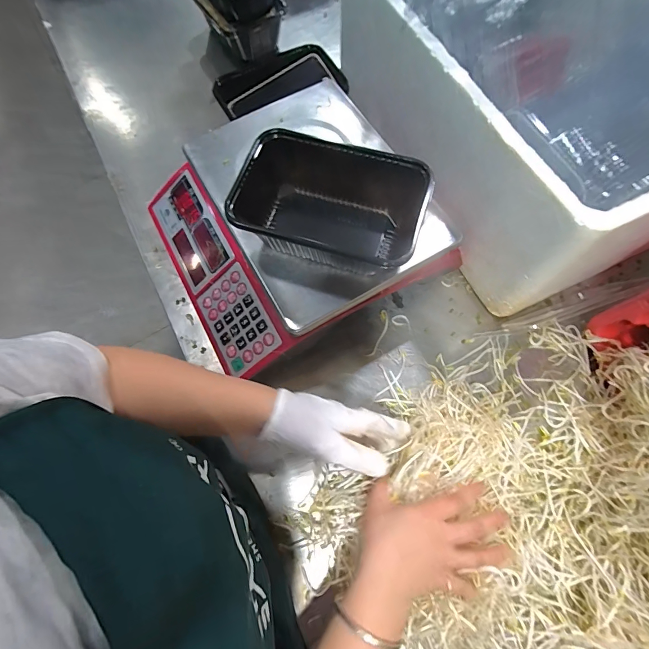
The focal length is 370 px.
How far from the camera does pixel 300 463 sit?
1.410 feet

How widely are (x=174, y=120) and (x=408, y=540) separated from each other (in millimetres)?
684

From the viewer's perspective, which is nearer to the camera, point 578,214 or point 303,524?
point 578,214

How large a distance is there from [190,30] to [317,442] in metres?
0.790

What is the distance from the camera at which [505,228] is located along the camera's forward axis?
0.392 meters

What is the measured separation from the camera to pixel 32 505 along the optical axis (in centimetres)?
16.8

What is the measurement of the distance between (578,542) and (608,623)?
6.7 centimetres

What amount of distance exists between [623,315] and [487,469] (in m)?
0.228

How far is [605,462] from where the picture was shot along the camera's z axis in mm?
386

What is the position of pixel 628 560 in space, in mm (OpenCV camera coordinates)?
(293, 228, 352)

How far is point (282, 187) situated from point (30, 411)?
313 mm

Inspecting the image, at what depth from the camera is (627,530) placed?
35.4 centimetres

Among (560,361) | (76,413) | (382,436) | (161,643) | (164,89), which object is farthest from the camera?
(164,89)

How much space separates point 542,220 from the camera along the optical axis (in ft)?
1.099

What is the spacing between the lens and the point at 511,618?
1.199ft

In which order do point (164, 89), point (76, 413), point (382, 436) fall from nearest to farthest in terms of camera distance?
point (76, 413) → point (382, 436) → point (164, 89)

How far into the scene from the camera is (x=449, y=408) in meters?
0.432

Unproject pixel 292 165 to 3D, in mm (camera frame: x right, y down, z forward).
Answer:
(-34, -171, 392)

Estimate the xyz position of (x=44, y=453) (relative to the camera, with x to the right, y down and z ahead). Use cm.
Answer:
(-14.7, 6.8, 19.2)

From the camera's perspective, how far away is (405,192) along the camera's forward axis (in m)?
0.381

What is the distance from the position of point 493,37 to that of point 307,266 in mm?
270

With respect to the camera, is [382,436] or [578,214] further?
[382,436]

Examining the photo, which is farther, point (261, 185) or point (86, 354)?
point (261, 185)
